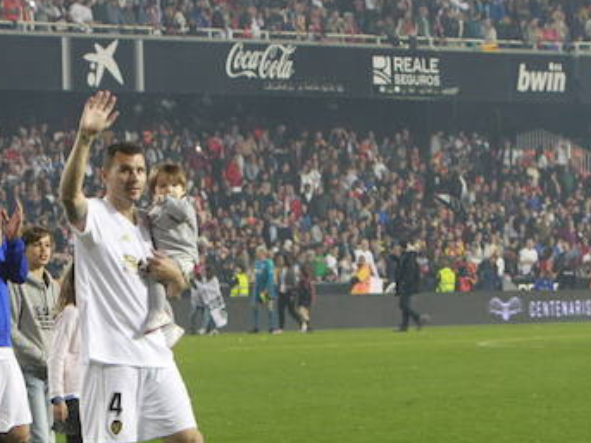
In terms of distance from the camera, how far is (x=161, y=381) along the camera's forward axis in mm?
12039

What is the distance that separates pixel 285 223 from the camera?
60445 millimetres

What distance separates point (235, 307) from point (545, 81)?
45.8ft

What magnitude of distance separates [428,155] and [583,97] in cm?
458

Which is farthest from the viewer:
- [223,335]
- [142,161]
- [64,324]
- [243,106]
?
[243,106]

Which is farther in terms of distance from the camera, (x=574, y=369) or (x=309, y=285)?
(x=309, y=285)

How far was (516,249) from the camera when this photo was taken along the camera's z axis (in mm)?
64420

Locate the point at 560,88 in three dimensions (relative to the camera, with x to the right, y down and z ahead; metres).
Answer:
(7.29, -3.64, 65.50)

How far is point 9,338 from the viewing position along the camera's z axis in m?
13.7

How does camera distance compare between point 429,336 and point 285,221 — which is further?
point 285,221

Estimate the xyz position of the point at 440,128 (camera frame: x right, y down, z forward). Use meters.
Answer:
(4.09, -2.63, 67.22)

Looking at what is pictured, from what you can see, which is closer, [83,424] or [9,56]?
[83,424]

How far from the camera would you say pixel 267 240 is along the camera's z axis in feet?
195

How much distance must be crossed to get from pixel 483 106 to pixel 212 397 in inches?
1596

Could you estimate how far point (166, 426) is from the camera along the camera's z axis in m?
12.0

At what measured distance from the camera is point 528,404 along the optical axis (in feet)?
82.8

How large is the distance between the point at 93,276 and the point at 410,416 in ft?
40.1

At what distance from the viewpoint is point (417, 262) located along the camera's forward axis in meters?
54.5

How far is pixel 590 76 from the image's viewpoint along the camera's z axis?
66.2 meters

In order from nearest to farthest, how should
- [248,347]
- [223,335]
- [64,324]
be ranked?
[64,324] → [248,347] → [223,335]

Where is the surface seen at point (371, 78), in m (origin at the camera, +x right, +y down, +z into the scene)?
(1.97, -3.72, 61.82)

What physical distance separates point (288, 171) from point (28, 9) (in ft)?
31.1

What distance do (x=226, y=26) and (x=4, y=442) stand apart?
4659 cm
